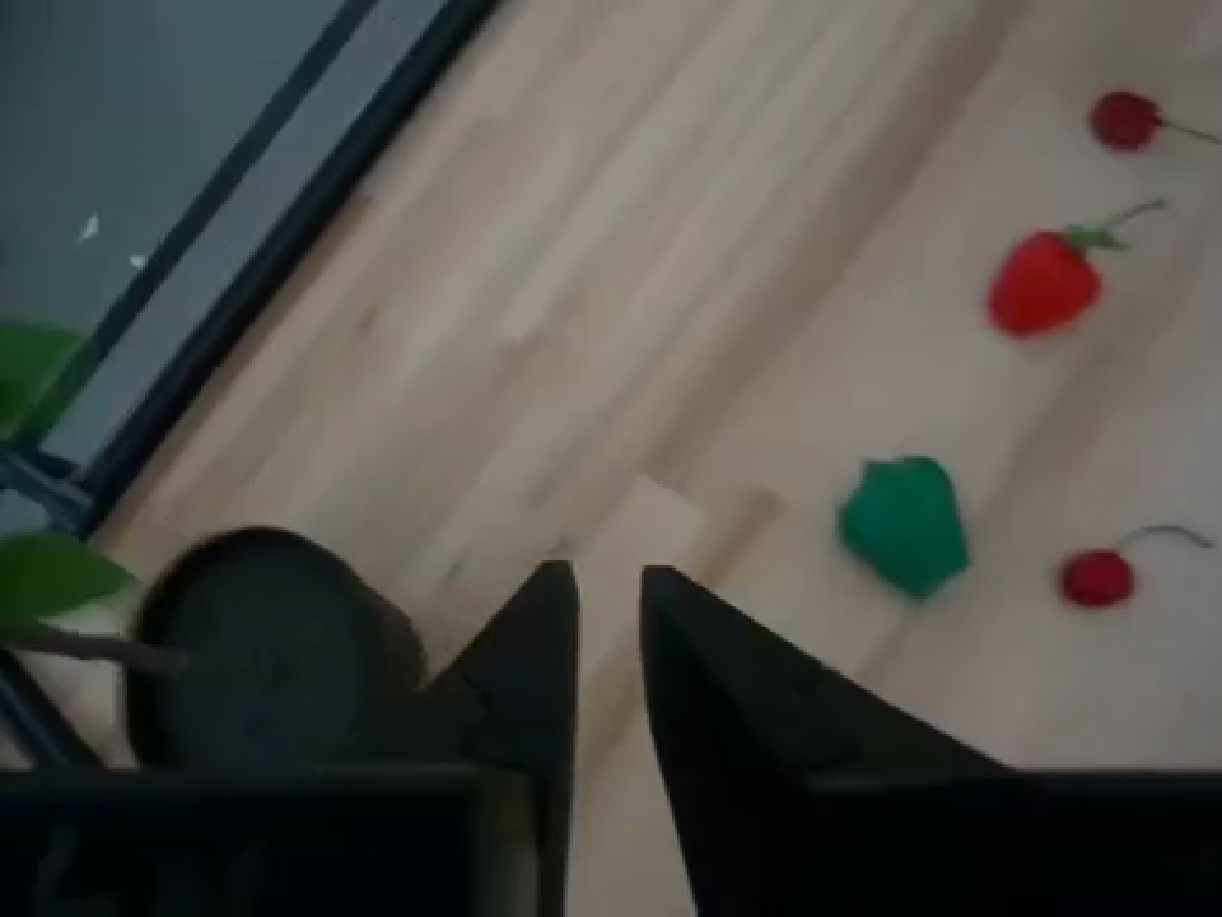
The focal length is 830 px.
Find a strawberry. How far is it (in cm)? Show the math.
Position in the image: (1050, 284)
Edges: (1035, 231), (1101, 279)
Apparent span = √((1101 - 1035)² + (279 - 231)²) = 82 px
Actual span ≈ 3.4 cm
Distance from the camera = focal length × actual span / apparent span = 830 × 3.4 / 82 = 34.4 cm
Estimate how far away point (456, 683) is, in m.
0.072
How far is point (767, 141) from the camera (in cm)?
43.5
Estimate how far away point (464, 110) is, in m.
0.494
